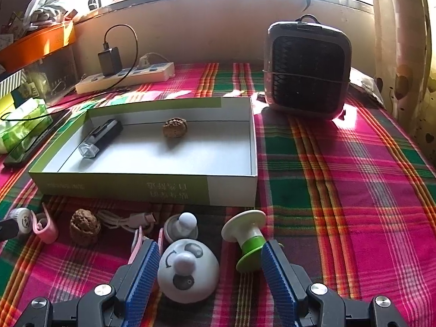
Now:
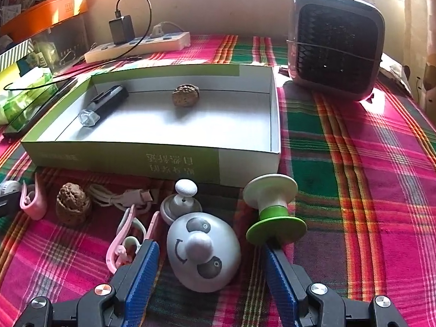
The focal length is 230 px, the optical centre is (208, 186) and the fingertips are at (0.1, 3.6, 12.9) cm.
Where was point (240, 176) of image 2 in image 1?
[226, 197]
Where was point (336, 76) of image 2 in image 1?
[308, 100]
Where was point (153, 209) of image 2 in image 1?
[156, 228]
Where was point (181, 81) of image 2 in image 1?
[170, 115]
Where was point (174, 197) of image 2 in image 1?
[175, 222]
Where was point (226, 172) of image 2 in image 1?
[214, 194]
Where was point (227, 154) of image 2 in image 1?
[214, 180]
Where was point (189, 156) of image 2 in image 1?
[183, 183]
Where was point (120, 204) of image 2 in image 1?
[127, 225]
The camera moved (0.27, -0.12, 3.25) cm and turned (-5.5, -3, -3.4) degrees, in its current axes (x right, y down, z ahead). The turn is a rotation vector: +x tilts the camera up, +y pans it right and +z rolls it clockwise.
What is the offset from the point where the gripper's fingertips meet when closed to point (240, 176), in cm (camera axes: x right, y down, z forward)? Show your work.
Match in image 1: (226, 197)
Lens distortion: small
Without the rotation = (226, 197) rotated by (5.5, 3, 3.4) degrees = (238, 176)
Parallax in x = 238 - 240 = -2 px, too small to triangulate
Depth ~ 15.0 cm
Right of the camera = (x - centre x) * depth / focal length = (240 - 208) * 15.0 / 230 = 2.1 cm
Down from the camera = (y - centre y) * depth / focal length = (176 - 186) * 15.0 / 230 = -0.7 cm
Offset = (right, down, depth) - fingertips = (2.1, -0.7, 15.0) - (0.1, 3.6, 12.9) = (2.0, -4.3, 2.1) cm
Between the fingers? no
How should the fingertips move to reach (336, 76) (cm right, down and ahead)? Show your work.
Match in image 1: (308, 100)
Lens distortion: too large to triangulate
Depth ~ 21.6 cm
Right of the camera ~ 15.0 cm
Down from the camera ~ -12.8 cm
Offset = (right, down, depth) - fingertips = (15.0, -12.8, 21.6) - (0.1, 3.6, 12.9) = (14.9, -16.4, 8.7) cm
Between the fingers? no
